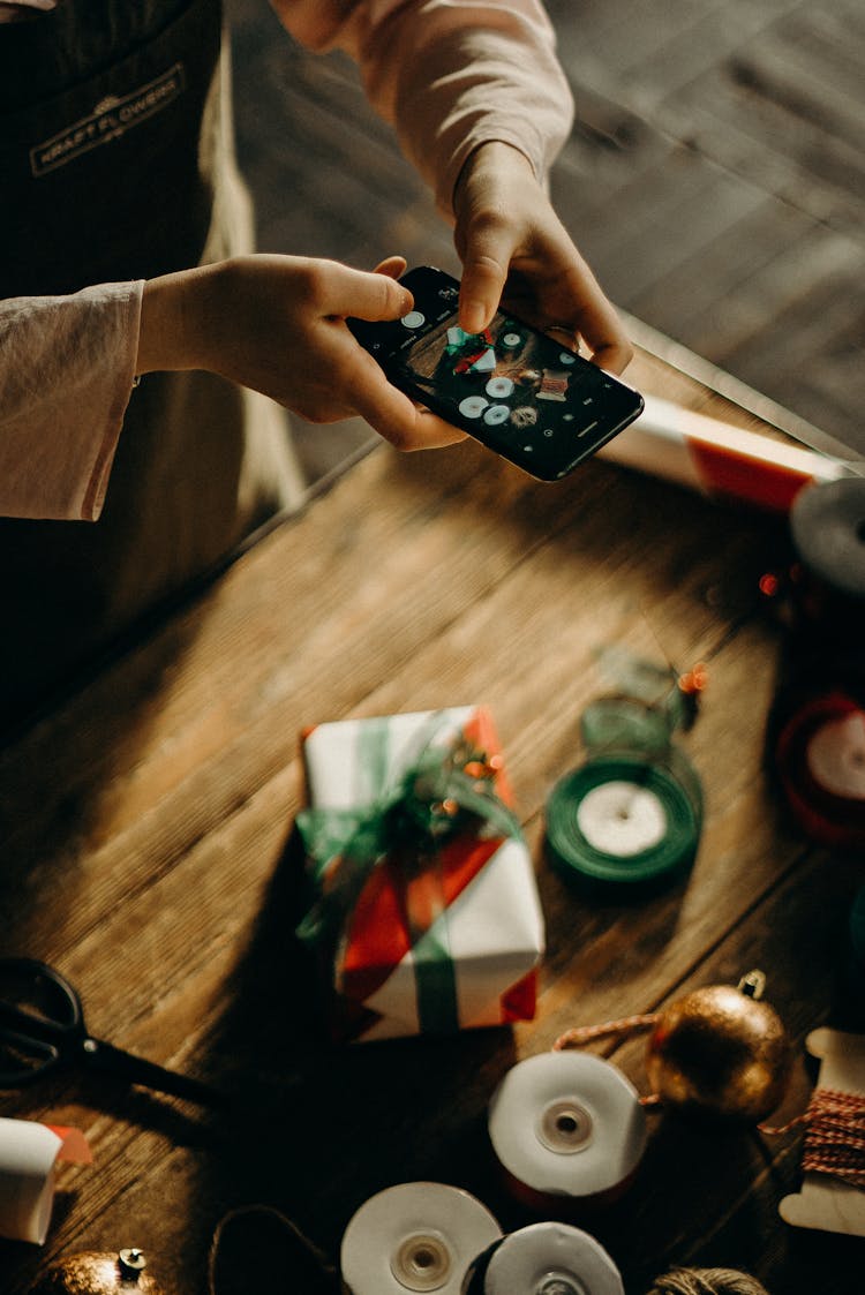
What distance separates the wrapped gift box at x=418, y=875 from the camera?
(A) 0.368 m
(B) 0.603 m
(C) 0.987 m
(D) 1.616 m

(C) 0.987 m

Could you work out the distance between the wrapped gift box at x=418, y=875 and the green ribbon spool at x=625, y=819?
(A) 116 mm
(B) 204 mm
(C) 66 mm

(A) 116 mm

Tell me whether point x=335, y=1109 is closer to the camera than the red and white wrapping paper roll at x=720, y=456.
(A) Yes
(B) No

(A) Yes

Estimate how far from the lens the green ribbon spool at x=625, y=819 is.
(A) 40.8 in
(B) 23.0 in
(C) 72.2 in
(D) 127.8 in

(A) 40.8 in

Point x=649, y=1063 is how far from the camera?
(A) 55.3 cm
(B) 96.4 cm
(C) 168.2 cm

(B) 96.4 cm

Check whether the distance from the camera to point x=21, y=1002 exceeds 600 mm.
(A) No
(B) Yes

(B) Yes

